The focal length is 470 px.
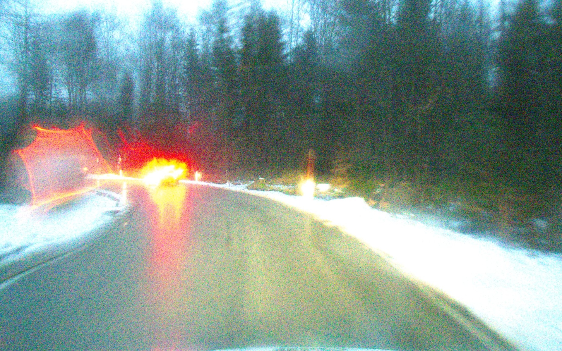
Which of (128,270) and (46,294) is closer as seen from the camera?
(46,294)

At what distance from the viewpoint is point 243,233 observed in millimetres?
11176

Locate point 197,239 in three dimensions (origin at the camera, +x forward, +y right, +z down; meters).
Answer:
(10.16, -1.90, 1.36)

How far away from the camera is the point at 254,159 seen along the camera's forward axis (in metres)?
55.6

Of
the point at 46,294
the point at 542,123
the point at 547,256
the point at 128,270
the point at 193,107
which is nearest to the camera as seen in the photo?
the point at 46,294

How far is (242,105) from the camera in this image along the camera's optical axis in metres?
53.5

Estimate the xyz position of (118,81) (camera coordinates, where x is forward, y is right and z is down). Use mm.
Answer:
(56208, -19807, -10318)

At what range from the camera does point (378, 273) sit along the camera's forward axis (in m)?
7.07

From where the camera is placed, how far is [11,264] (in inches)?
305

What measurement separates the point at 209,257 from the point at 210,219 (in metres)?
5.68

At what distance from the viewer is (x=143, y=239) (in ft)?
34.0

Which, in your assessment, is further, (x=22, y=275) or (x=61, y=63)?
(x=61, y=63)

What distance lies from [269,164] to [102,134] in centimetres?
3316

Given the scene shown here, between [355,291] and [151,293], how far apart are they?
2.59 meters

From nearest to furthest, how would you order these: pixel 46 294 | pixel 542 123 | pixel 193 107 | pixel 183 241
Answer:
pixel 46 294 → pixel 183 241 → pixel 542 123 → pixel 193 107

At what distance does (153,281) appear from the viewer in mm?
6481

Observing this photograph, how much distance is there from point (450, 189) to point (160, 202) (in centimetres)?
1284

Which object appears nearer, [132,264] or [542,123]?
[132,264]

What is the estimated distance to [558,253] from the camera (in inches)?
433

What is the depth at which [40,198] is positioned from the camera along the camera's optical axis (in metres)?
21.2

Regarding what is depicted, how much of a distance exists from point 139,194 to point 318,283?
16.9 metres

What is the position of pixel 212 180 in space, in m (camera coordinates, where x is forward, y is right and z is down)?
(47.43, -7.34, 0.78)

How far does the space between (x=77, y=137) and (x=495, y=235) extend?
6200 cm
